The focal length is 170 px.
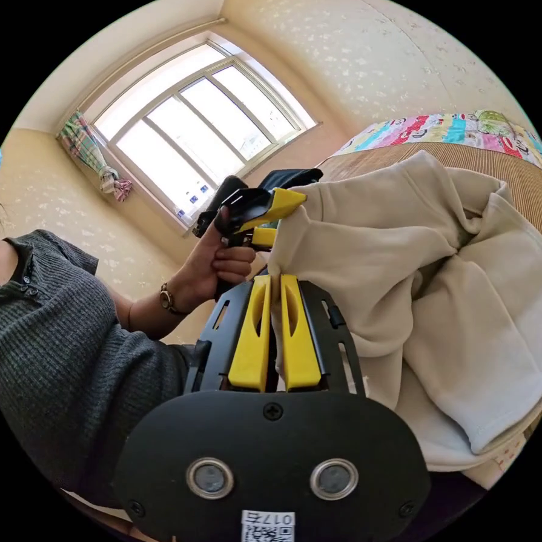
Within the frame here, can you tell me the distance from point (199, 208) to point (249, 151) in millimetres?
790

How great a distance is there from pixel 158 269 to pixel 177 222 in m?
0.49

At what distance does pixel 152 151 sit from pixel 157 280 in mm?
1360

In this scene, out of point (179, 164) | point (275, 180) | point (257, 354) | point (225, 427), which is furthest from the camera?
point (179, 164)

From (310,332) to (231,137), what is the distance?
6.631ft

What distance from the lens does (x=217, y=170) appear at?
1.53 metres

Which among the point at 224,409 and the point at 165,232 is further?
the point at 165,232

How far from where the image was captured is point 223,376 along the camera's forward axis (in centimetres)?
5.8

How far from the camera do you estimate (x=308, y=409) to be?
0.04 m

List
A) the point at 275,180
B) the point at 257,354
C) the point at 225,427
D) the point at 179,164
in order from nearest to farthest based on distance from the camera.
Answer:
the point at 225,427 < the point at 257,354 < the point at 275,180 < the point at 179,164

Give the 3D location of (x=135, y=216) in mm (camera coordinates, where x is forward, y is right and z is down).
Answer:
(1280, -1281, -531)

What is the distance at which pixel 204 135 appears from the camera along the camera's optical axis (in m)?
1.37

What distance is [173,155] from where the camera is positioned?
1.35 meters

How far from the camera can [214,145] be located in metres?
1.44

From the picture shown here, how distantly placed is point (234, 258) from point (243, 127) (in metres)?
1.97

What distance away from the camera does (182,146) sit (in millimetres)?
1346

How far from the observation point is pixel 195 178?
1.48m

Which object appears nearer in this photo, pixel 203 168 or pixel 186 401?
pixel 186 401

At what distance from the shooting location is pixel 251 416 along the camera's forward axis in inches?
1.59

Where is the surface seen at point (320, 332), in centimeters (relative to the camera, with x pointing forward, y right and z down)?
(7.6, 2.3, 2.9)

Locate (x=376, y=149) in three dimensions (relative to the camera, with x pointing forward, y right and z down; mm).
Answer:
(684, 566, -663)

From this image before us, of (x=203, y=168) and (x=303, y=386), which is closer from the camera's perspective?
(x=303, y=386)

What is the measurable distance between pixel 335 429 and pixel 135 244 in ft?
5.18
